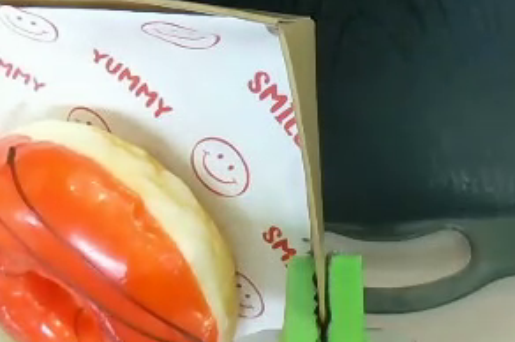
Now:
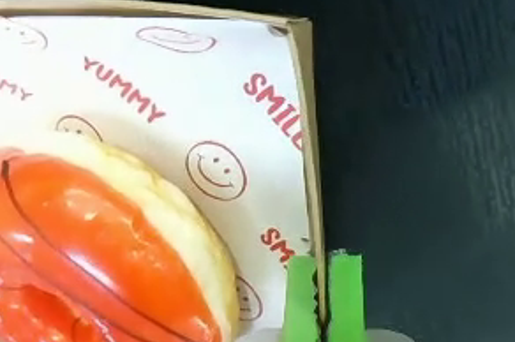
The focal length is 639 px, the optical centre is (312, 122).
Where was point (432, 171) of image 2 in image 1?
[484, 34]
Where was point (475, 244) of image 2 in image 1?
[508, 92]
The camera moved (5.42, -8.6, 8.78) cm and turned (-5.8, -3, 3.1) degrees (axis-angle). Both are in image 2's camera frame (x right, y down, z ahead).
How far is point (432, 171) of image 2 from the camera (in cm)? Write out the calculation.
Same point in image 1: (484, 34)
Lens distortion: too large to triangulate
Estimated depth ≈ 18.1 cm
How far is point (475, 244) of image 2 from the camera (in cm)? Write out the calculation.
Same point in image 1: (508, 92)
Lens distortion: too large to triangulate
Estimated depth ≈ 19.2 cm
